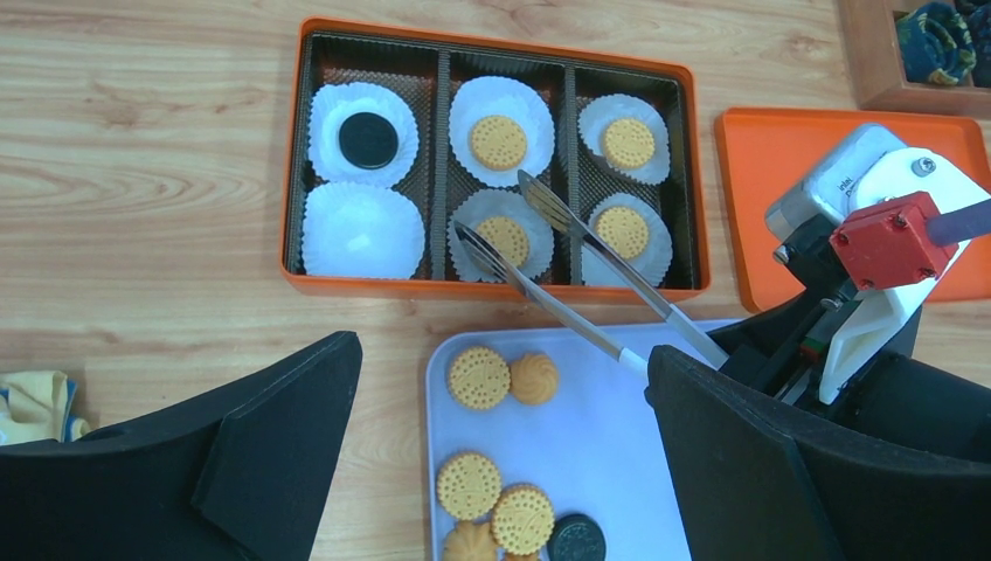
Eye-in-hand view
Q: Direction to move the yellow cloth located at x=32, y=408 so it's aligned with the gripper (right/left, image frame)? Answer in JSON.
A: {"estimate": "right"}
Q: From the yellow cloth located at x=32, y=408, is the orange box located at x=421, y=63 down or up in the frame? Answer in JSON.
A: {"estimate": "up"}
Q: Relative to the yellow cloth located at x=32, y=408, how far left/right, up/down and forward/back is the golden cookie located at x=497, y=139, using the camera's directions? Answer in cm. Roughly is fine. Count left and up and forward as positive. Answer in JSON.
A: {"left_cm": -29, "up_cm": 20, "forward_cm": 11}
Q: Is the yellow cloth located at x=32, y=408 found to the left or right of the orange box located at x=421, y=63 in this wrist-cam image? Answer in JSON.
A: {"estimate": "left"}
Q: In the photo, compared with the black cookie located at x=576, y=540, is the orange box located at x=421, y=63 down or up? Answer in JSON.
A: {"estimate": "up"}
